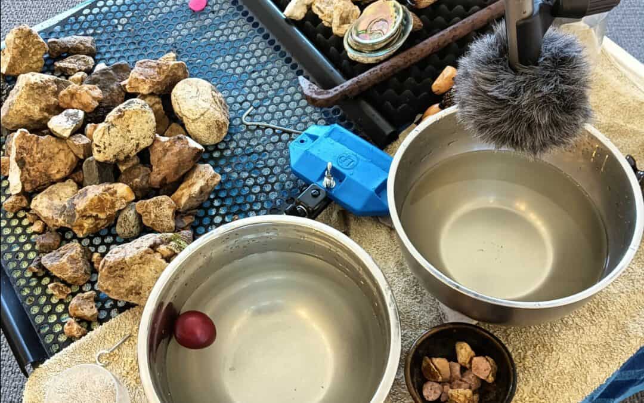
Checking: how far is the metal wire hook at (265, 123) from my camera right now? Answer in inches.
42.2 in.
How much distance separates the camera from the pink object at (194, 330)? Answer in inches.
33.6 in.
depth of the furry microphone windscreen at (523, 94)
Answer in inches.
29.3 in.
Which is farther from the spot the photo was taken from, the spot at pixel (519, 47) or the spot at pixel (598, 256)?
The spot at pixel (598, 256).
How far is the spot at pixel (46, 254) from me, looking through this camera? Answer in inches.
38.7 in.
